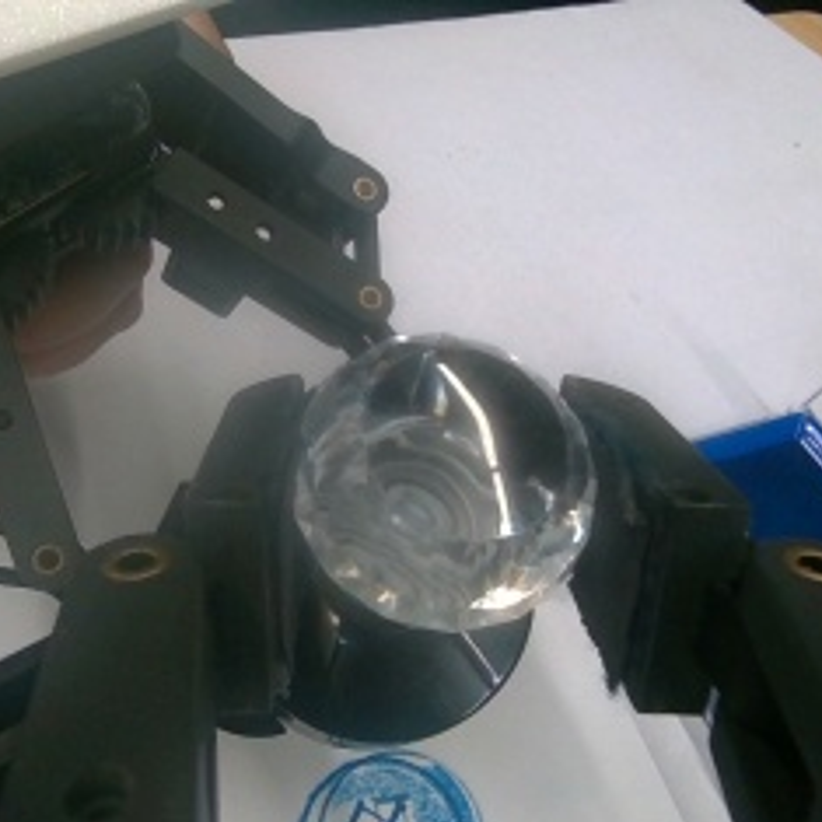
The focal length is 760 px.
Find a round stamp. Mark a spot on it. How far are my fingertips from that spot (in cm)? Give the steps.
Where the fingertips would meet: pixel (429, 463), depth: about 11.2 cm
Round stamp: pixel (393, 795), depth: about 18.4 cm
Ahead = object depth - fingertip depth = 18.4 - 11.2 = 7.2 cm
Right of the fingertips: about -0.3 cm
Down from the fingertips: about 8.5 cm
Straight-line distance = sqrt(ahead^2 + right^2 + down^2) = sqrt(7.2^2 + (-0.3)^2 + 8.5^2) = 11.1 cm
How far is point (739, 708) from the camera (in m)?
0.071
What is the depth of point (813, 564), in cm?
7.1
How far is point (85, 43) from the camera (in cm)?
7.9
